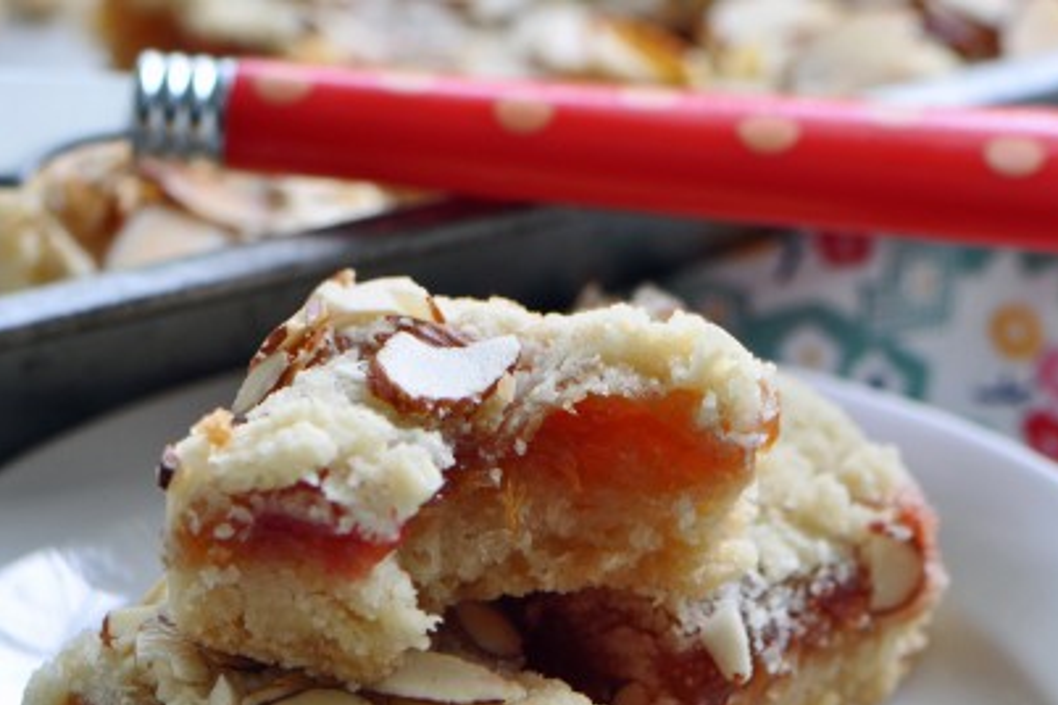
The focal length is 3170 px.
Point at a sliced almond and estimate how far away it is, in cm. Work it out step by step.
Pixel: (446, 680)
Opposite edges: (372, 685), (522, 690)
Apparent span = sqrt((522 - 372)^2 + (690 - 685)^2) = 150 px
True span ≈ 1.3 cm
Distance = focal length * true span / apparent span = 3170 * 1.3 / 150 = 27.5 cm
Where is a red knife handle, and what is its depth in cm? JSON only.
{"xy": [738, 153], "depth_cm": 36.9}
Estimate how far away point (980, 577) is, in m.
0.345
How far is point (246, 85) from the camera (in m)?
0.371
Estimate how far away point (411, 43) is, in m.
0.441
